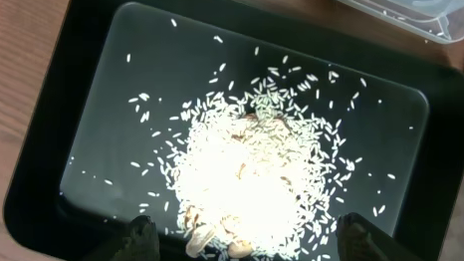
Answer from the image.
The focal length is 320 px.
Give the straight-line distance between the black tray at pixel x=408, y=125 and the tool tip. Give it in inches. Tell me briefly.
Around 7.6 inches, I'd say.

